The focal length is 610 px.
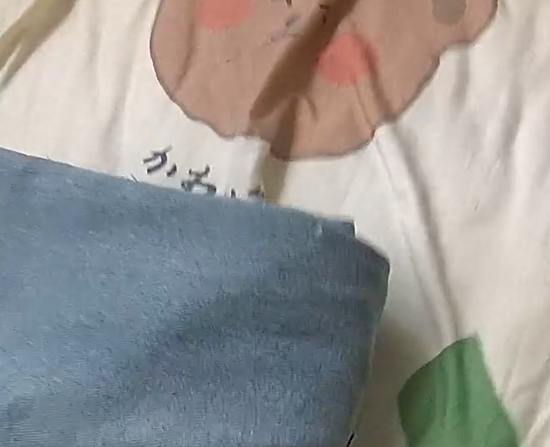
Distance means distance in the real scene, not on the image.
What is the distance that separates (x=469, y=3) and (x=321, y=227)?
0.22 m

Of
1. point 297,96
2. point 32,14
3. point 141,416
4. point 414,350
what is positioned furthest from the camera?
point 32,14

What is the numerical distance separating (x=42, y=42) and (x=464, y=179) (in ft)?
1.02

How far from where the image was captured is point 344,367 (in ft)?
0.74

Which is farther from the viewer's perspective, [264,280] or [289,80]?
[289,80]

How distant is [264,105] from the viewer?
35.6 centimetres

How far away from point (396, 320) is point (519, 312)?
62 mm

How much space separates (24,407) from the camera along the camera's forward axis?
0.23m

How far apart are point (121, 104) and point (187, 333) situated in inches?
8.33

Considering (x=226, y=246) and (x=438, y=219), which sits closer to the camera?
(x=226, y=246)

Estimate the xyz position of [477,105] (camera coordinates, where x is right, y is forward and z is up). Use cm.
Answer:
(11.3, 33.2, 7.0)

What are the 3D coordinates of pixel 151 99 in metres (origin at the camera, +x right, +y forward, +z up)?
(-0.075, 0.382, 0.080)

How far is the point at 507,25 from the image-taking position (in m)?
0.35

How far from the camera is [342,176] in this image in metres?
0.33

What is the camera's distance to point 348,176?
0.33 metres

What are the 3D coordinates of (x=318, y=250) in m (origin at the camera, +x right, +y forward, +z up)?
(0.016, 0.229, -0.010)

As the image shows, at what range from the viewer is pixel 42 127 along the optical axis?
1.303 ft

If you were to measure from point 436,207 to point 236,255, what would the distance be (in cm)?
12.8

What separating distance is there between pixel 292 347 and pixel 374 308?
0.04 meters

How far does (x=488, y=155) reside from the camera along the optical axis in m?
0.32

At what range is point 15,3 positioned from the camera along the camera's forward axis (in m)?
0.45

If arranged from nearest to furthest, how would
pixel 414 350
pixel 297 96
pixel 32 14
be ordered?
pixel 414 350
pixel 297 96
pixel 32 14

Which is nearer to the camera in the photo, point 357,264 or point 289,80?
point 357,264
